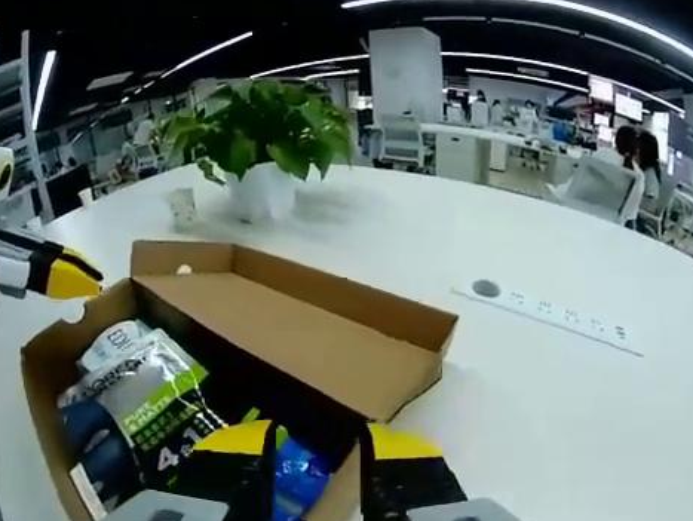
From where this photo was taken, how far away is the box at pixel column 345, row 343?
about 245 millimeters
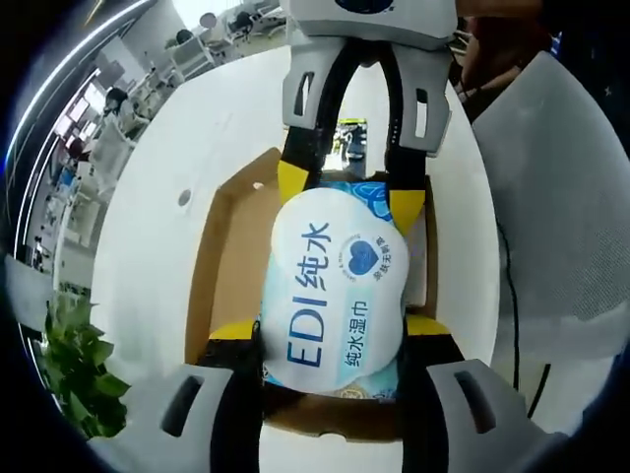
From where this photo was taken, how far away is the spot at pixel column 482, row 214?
about 260 millimeters
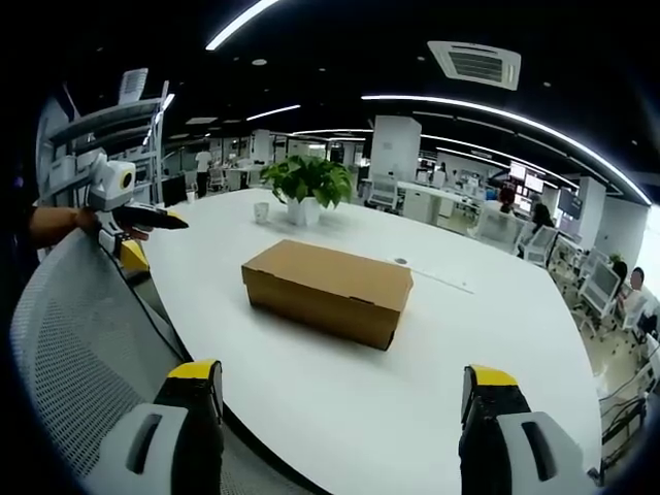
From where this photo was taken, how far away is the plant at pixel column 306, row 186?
about 745 millimeters
